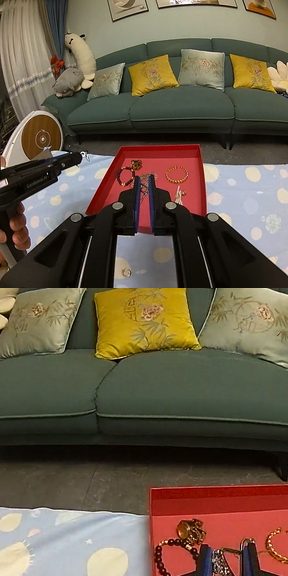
[request] Which object lies further away from the lens, point (258, 454) or point (232, 515)?
a) point (232, 515) b) point (258, 454)
[reply] b) point (258, 454)
[request] Report the point-to-point distance between point (232, 515) and point (54, 471).
a) 1.77 m b) 0.90 m
[reply] b) 0.90 m
[request] What's the depth to point (54, 471)?
a) 1.67 m b) 1.10 m c) 0.73 m
[reply] b) 1.10 m
[request] Out of point (240, 446) and point (127, 552), which one is the farther away?
a) point (240, 446) b) point (127, 552)
[reply] a) point (240, 446)
[request] point (66, 514) further than 0.2 m from cam
a) Yes b) No
[reply] a) Yes
